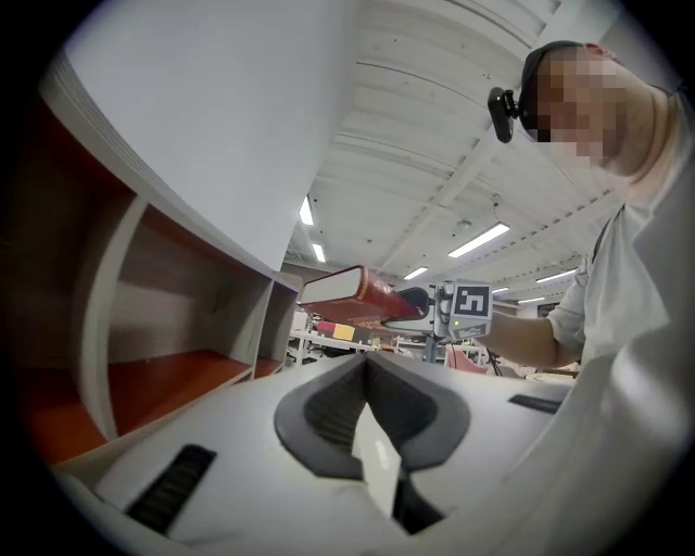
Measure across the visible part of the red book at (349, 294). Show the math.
Physical span: about 17.7 cm
Edges: (314, 280), (405, 317)
Apparent span = sqrt((405 - 314)^2 + (317 - 280)^2) = 98 px
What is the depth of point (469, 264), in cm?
335.3
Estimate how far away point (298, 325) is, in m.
2.426
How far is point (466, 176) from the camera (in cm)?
133.9
